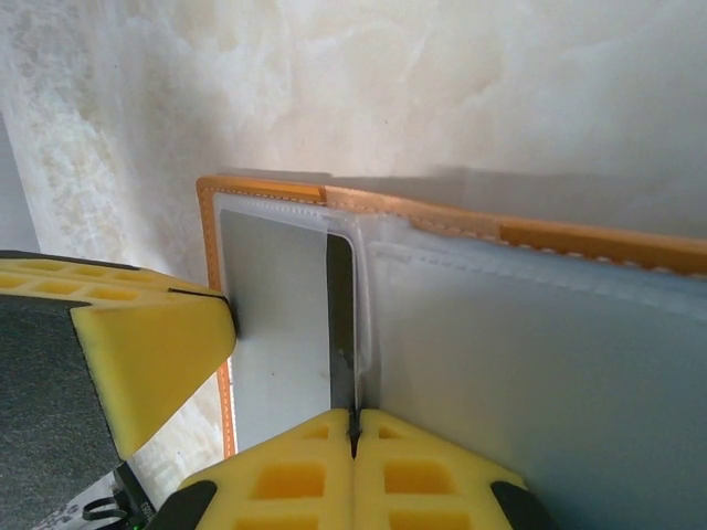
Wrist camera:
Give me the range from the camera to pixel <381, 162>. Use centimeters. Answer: About 8.0 centimeters.
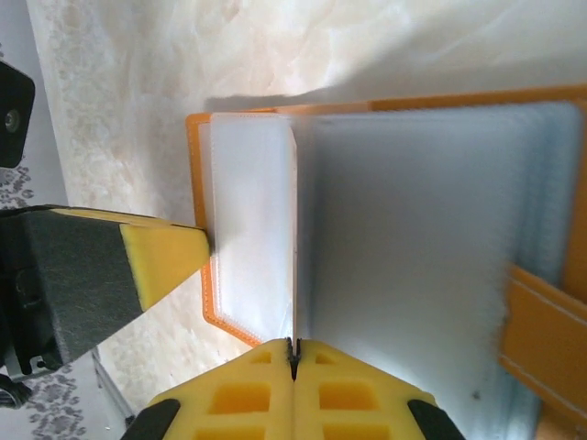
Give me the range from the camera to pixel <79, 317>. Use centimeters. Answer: About 13.5 centimeters.
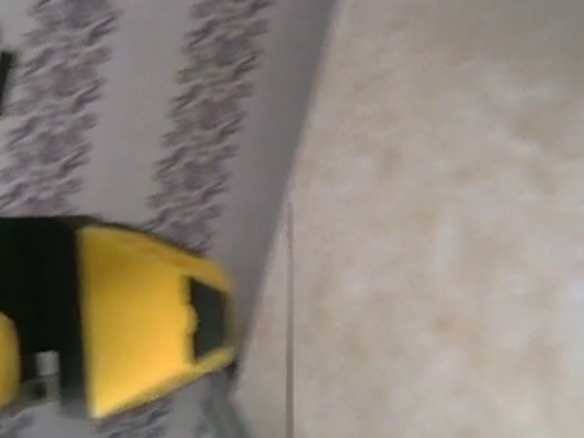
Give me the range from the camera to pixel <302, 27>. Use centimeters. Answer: About 68.0 centimeters.
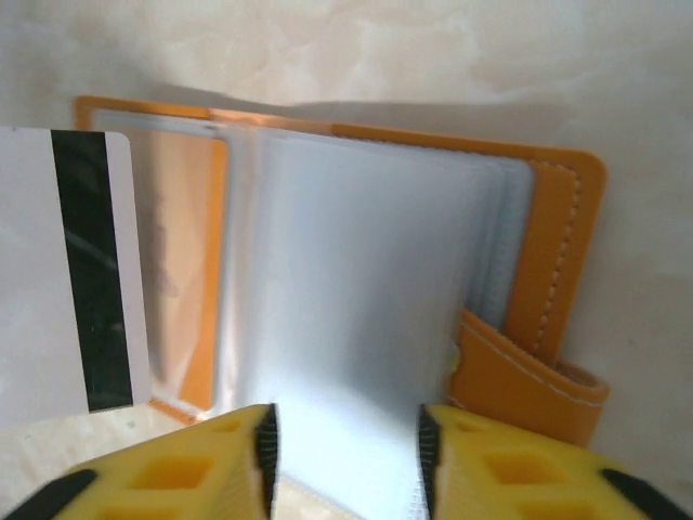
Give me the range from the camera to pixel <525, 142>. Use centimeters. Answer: About 8.4 centimeters.
